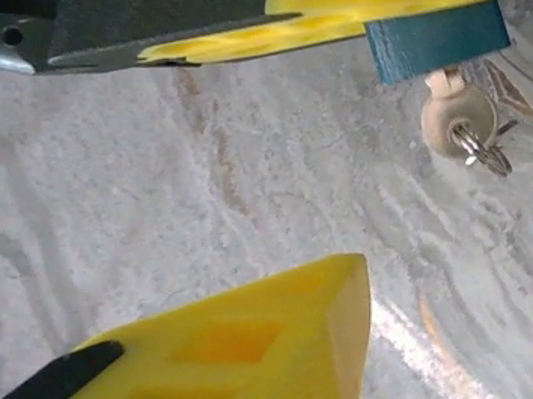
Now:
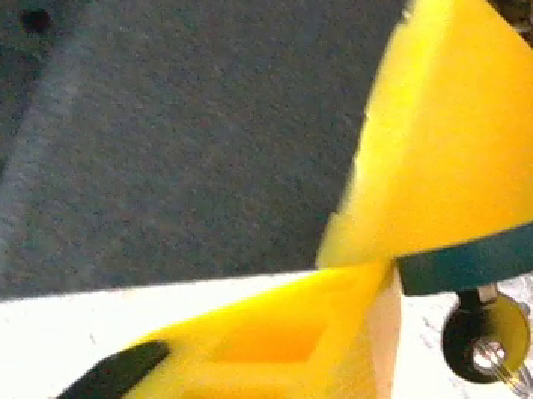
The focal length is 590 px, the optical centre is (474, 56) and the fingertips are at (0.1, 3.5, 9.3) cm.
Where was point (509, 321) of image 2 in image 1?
[477, 103]
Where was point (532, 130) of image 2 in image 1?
out of view
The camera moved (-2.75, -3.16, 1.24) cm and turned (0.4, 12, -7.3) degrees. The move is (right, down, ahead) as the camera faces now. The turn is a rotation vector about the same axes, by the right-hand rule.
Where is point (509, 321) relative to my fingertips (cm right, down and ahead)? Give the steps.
Same point in image 1: (477, 103)
Lens distortion: small
Without the rotation = (477, 103) rotated by (-0.4, -12, 7.3) degrees = (346, 100)
Parallax in y = 100 - 321 = -221 px
Pixels from centre = 100 - 56 = 44 px
Depth = (focal length * move down - pixels from centre * move ahead) / parallax = (590 * (-3.16) - 44 * 1.24) / (-221) = (-1864.4 - 54.56) / (-221) = -1918.96 / (-221) = 8.7 cm
Right of the camera = (x - centre x) * depth / focal length = (509 - 474) * 8.7 / 590 = 0.5 cm
Down from the camera = (y - centre y) * depth / focal length = (321 - 56) * 8.7 / 590 = 3.9 cm
Offset = (right, down, depth) - fingertips = (0.5, 3.9, 8.7) - (0.1, 3.5, 9.3) = (0.4, 0.4, -0.6) cm
Would the fingertips close on that exact spot? yes
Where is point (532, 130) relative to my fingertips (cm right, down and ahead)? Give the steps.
Same point in image 1: out of view, so can't triangulate
Depth ≈ 7.6 cm
Right of the camera = (x - centre x) * depth / focal length = (532 - 474) * 7.6 / 590 = 0.7 cm
Down from the camera = (y - centre y) * depth / focal length = (130 - 56) * 7.6 / 590 = 1.0 cm
Offset = (right, down, depth) - fingertips = (0.7, 1.0, 7.6) - (0.1, 3.5, 9.3) = (0.6, -2.5, -1.7) cm
Would the fingertips close on that exact spot? no
